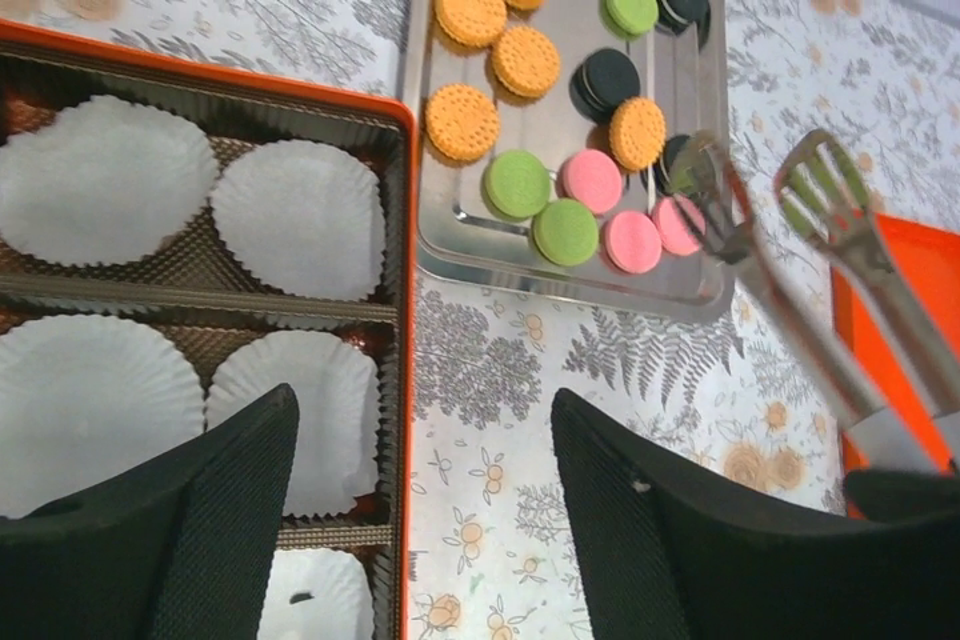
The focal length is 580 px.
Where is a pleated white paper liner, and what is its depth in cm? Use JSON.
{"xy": [100, 180], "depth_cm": 27.8}
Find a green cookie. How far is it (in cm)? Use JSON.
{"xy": [516, 179], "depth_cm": 36.4}
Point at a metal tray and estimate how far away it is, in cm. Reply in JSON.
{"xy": [476, 250], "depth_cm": 35.8}
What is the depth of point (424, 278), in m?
0.34
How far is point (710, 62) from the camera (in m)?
0.45
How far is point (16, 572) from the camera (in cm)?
4.9
